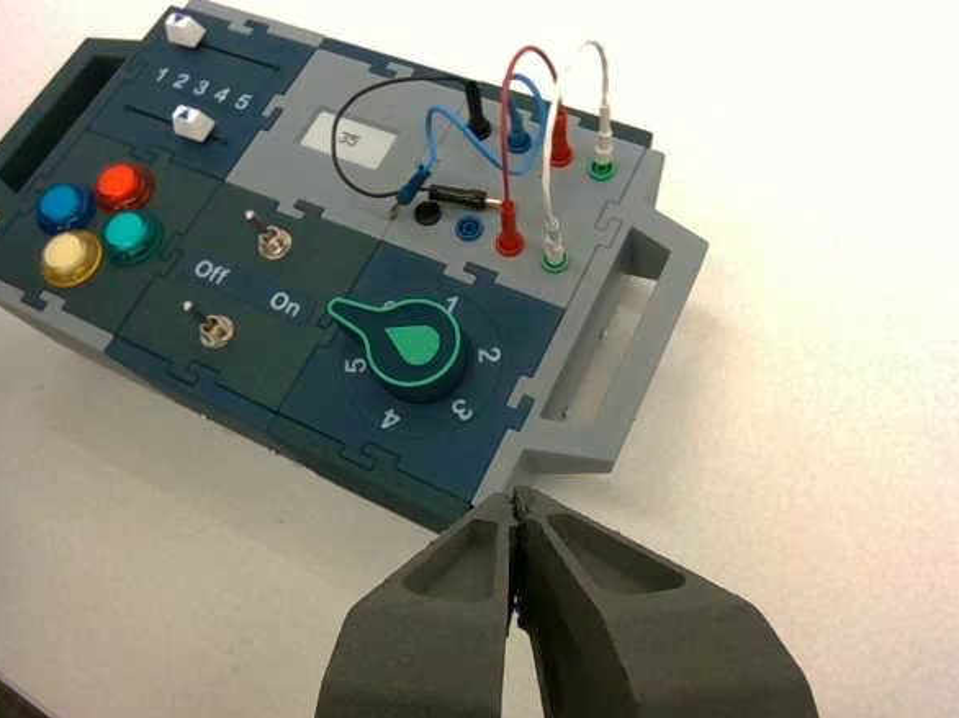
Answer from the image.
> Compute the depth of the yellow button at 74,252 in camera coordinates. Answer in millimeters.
~360 millimeters
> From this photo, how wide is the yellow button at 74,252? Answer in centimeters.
~3 centimeters
